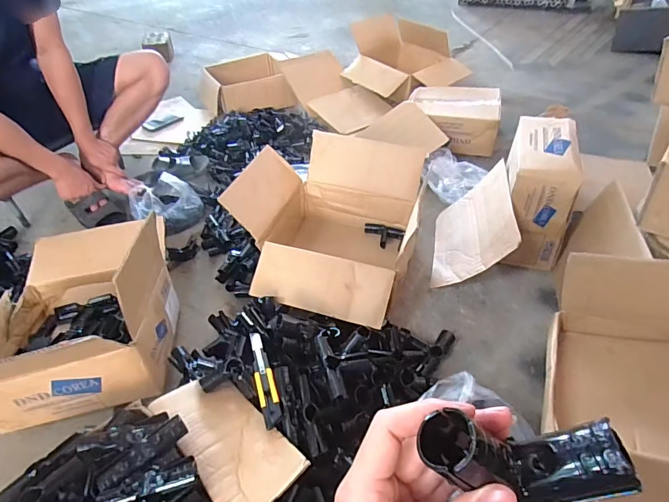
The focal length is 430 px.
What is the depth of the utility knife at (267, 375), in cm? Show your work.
Opposite edges: (253, 332), (275, 426)
Physical size across the line of sight ~ 17.1 cm
Size in pixels = sqrt((275 - 253)**2 + (426 - 332)**2) = 97 px
Distance = focal length * physical size / size in pixels = 430 * 17.1 / 97 = 75.8 cm
